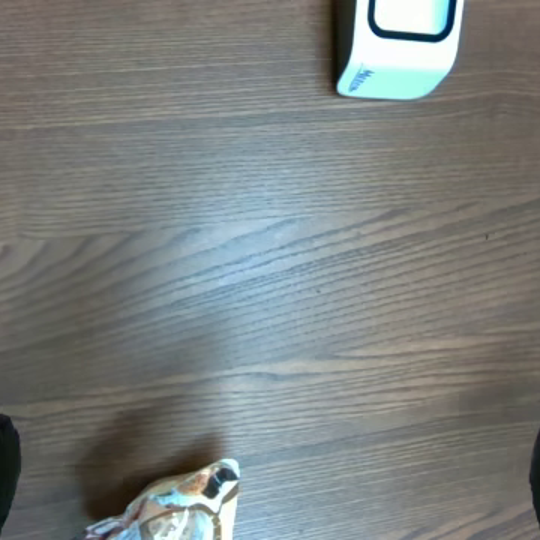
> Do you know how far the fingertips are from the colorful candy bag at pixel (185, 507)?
28.5 centimeters
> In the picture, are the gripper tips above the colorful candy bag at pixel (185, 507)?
Yes
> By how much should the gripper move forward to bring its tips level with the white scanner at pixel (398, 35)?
35.1 centimeters
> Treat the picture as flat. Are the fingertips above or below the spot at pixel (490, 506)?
Above
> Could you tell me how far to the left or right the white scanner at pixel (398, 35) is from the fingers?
Right: 10.0 centimeters
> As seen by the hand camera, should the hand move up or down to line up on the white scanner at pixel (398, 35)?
Up
